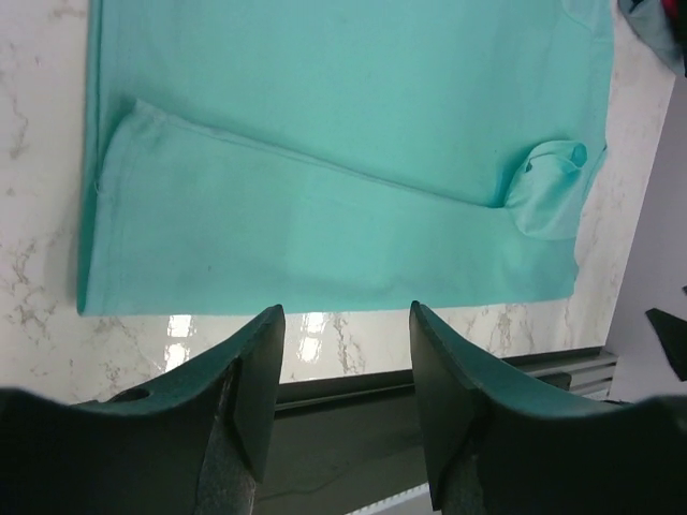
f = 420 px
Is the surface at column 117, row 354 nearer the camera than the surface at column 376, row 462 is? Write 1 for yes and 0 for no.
1
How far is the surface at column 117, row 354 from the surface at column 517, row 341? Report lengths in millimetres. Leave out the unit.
469
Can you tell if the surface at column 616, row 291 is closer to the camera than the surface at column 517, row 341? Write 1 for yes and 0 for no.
0
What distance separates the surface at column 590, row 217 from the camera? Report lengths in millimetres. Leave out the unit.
601
